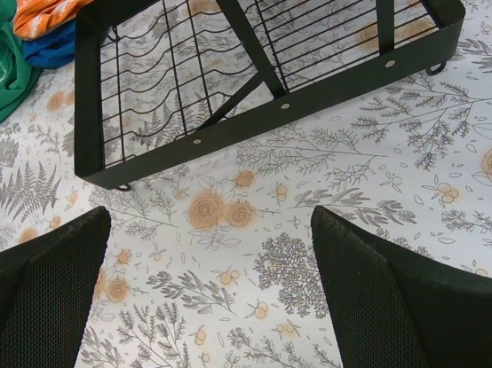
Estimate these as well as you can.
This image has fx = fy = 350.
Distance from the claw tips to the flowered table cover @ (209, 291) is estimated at 9 inches.
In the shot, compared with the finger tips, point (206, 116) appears higher.
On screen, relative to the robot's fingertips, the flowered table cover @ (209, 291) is lower.
